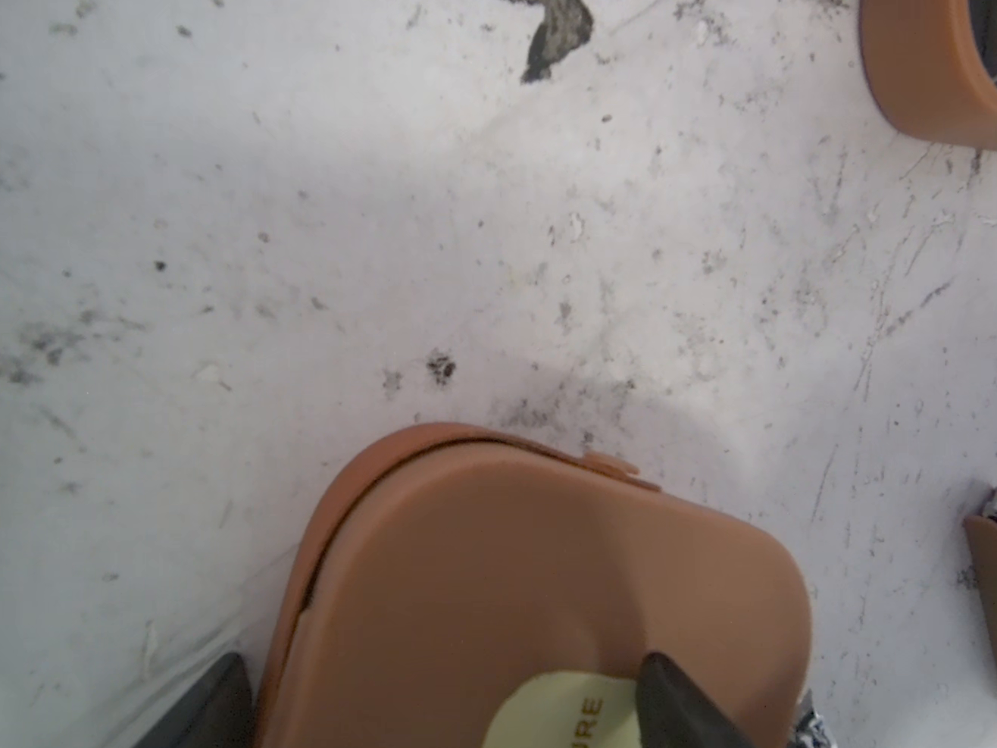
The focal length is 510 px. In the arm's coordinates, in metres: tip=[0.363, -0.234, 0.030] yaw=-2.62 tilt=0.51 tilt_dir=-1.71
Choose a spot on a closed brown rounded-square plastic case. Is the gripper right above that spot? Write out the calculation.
Closed brown rounded-square plastic case: at (520, 614)
Spot straight below the gripper: (449, 684)
Gap right in the picture ≈ 0.009 m
Gap up in the picture ≈ 0.017 m
Picture right, in the arm's axes = (cos(yaw), sin(yaw)) = (cos(-2.62), sin(-2.62)) = (-0.867, -0.498)
Picture up, in the arm's axes = (-sin(yaw), cos(yaw)) = (0.498, -0.867)
Move = gap right × picture right + gap up × picture up = 0.009 × (-0.867, -0.498) + 0.017 × (0.498, -0.867) = (0.001, -0.019) m
Target = tip + move = (0.363, -0.234) + (0.001, -0.019) = (0.364, -0.253) m
Length of the move = √(0.001² + (-0.019)²) = 0.019 m
Lined up (within 0.02 m)? 0.019 < 0.02, so yes
